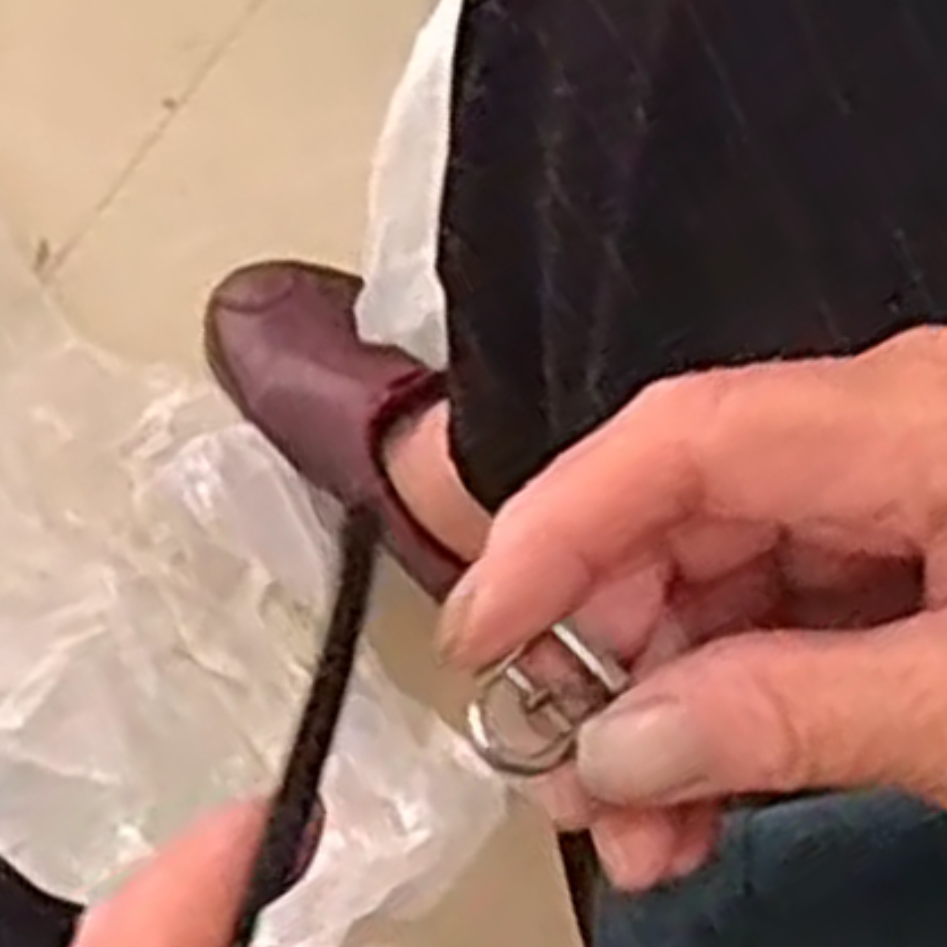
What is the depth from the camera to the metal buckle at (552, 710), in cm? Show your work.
Edge pixels: (587, 642), (488, 767)
True size across the view ≈ 2.1 cm
Apparent size = sqrt((587 - 488)^2 + (767 - 642)^2) = 159 px
Focal length ≈ 1810 px
Distance from the camera = focal length * true size / apparent size = 1810 * 2.1 / 159 = 23.9 cm
